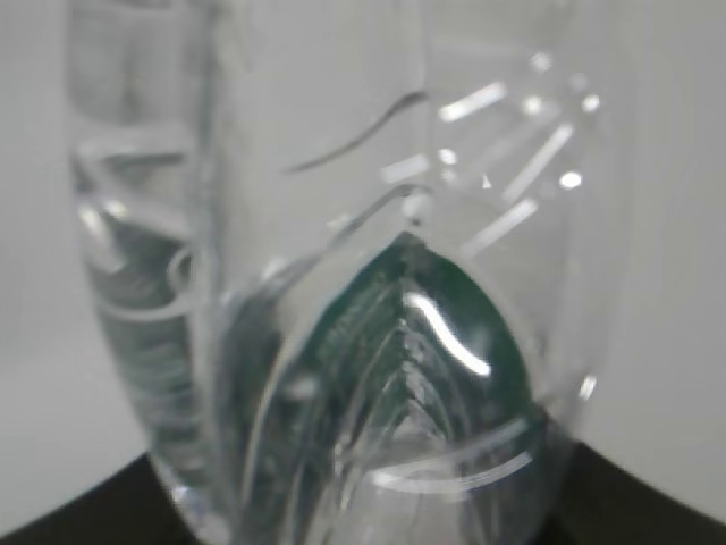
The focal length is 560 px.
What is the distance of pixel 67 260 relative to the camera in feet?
0.907

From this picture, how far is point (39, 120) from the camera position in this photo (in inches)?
9.68

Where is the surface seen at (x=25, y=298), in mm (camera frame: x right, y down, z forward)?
(-153, 21, 253)

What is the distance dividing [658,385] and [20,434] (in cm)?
30.4

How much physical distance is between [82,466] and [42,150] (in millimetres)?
174

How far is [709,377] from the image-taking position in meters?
0.263

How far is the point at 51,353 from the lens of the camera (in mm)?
274

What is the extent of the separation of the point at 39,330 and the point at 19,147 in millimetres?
86

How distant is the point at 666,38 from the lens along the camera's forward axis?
0.286 m

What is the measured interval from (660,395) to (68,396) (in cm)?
29.7

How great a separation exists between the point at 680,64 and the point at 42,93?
11.91 inches

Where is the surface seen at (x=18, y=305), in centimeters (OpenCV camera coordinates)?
(-15.4, 2.4, 25.0)

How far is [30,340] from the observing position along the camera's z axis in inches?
10.21

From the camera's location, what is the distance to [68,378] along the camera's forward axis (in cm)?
29.0

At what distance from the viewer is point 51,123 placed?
0.828 feet

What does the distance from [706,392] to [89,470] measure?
0.324 m

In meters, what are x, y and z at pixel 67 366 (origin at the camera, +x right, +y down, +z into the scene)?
(-0.153, 0.059, 0.288)

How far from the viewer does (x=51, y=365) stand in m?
0.276
